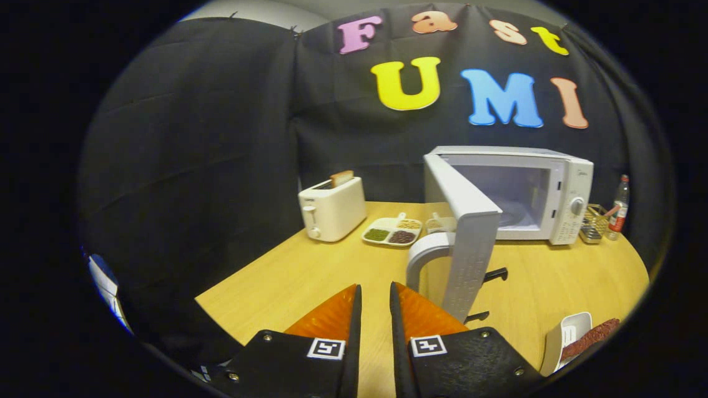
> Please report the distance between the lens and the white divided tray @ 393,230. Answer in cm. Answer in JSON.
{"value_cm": 56.6}
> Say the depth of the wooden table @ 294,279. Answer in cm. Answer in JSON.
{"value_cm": 42.0}
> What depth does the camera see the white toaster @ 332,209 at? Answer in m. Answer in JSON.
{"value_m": 0.526}
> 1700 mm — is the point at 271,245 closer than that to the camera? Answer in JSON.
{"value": true}
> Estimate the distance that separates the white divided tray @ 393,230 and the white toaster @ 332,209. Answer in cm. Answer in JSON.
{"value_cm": 18.5}
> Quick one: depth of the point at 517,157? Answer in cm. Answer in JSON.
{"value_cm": 30.4}
